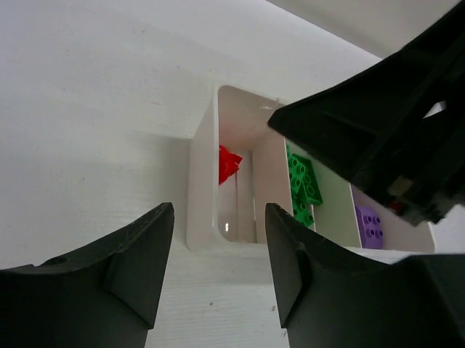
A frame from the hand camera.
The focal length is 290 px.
Is the x-value of the purple lego at pixel (368, 225) larger than that of the red legos at pixel (229, 163) in the image?
yes
Viewing this photo upside down, on which side of the red legos at pixel (229, 163) does the purple lego at pixel (368, 225) appear: right or left?
left
